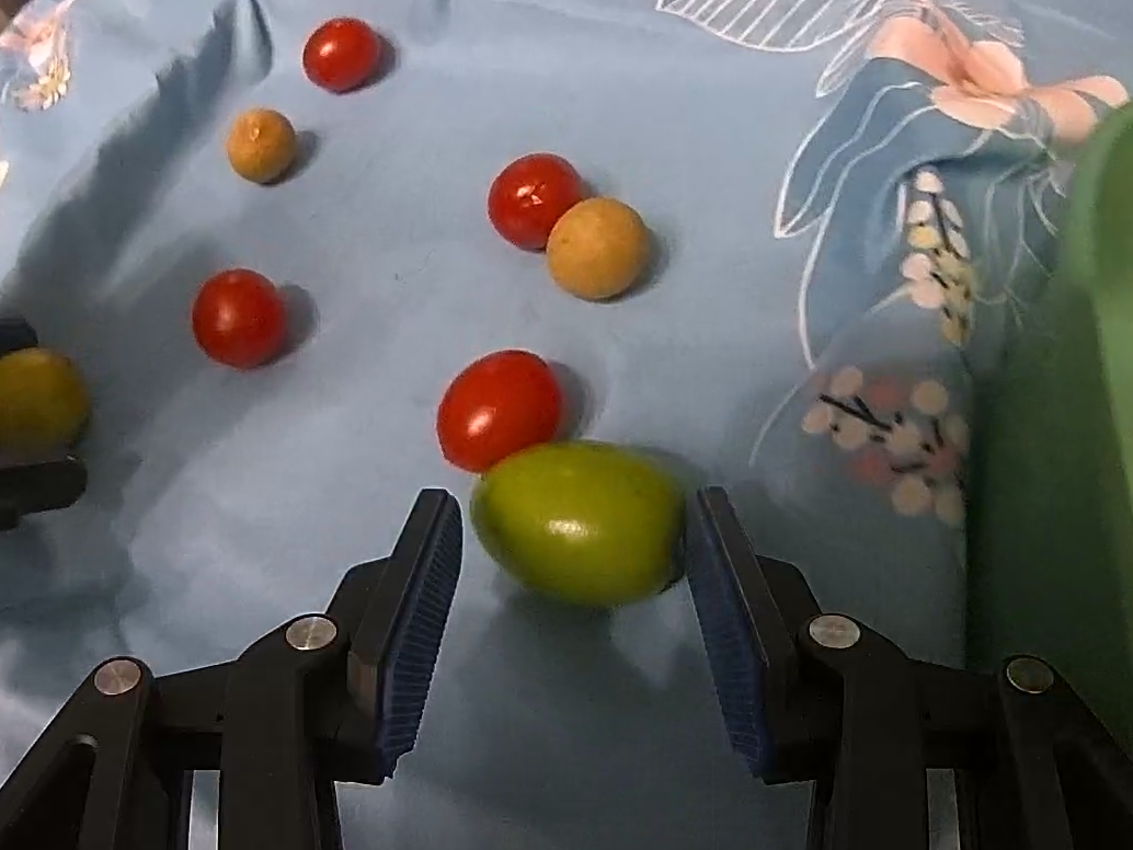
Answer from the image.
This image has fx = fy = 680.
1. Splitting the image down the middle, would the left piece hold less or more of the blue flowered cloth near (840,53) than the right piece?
less
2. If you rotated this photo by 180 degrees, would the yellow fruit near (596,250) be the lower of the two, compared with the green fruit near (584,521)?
yes
